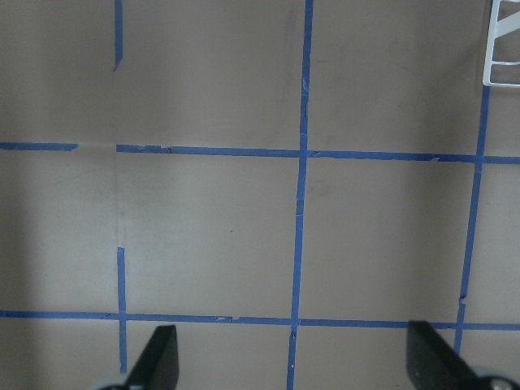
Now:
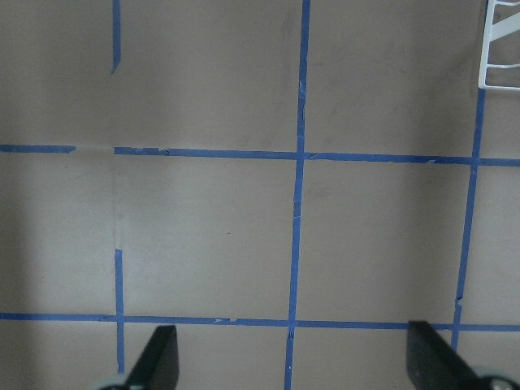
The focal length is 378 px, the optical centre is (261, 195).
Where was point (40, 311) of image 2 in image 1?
[42, 309]
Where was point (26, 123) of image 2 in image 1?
[28, 120]
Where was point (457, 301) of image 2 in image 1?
[461, 300]
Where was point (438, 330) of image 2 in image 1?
[440, 329]
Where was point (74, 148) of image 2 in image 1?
[76, 146]
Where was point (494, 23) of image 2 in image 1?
[499, 19]
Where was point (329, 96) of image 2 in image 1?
[332, 93]
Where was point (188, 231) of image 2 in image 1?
[191, 229]
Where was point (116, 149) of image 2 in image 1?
[118, 146]
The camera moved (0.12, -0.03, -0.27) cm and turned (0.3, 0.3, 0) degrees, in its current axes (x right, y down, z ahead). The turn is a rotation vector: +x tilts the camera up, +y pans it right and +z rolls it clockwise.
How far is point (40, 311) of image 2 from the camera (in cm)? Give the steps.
Same point in image 1: (42, 309)
Lens distortion: small
With the camera's turn undone = (42, 309) rotated by (-0.3, -0.3, 0) degrees = (39, 312)
Parallax in x = 39 - 40 = -1 px, too small to triangulate
Depth ≈ 53.9 cm
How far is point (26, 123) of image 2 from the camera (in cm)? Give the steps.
Same point in image 1: (28, 120)
Lens distortion: small
With the camera's turn undone = (28, 120) rotated by (-0.3, -0.3, 0) degrees = (26, 122)
Parallax in y = 122 - 123 = -1 px, too small to triangulate
Depth ≈ 50.2 cm
